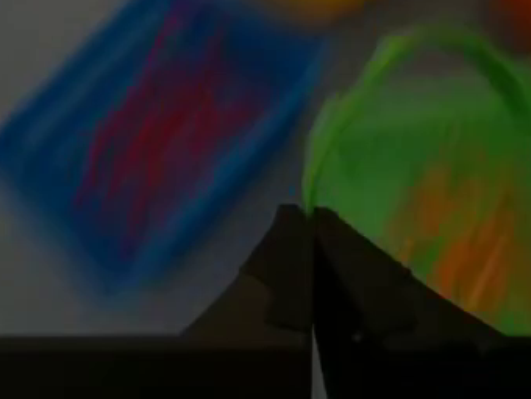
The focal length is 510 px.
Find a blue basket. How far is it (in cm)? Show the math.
Location: (147, 132)
Endpoints: (88, 41), (235, 188)
Apparent size = sqrt((235 - 88)^2 + (188 - 41)^2) = 208 px
True size: about 11.7 cm
Depth = focal length * true size / apparent size = 510 * 11.7 / 208 = 28.7 cm
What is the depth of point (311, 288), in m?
0.071
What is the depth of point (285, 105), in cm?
25.9
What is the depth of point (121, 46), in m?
0.292
